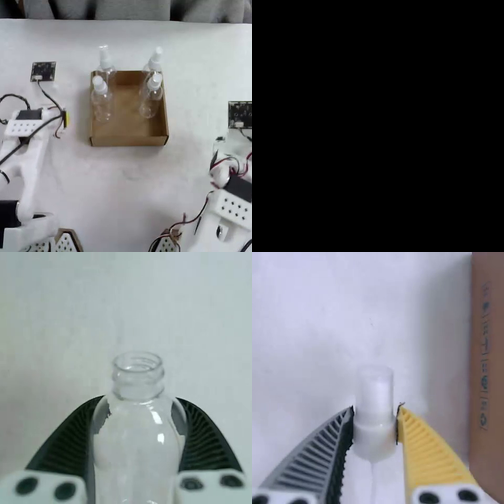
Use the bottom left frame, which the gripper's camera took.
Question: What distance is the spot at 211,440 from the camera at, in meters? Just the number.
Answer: 0.10

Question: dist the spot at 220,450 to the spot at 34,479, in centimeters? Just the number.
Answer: 7

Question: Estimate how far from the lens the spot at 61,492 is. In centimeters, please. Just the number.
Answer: 8

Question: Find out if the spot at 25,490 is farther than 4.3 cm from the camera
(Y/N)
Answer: Y.

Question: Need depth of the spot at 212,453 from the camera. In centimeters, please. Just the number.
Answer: 9

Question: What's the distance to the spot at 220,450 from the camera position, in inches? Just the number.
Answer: 4

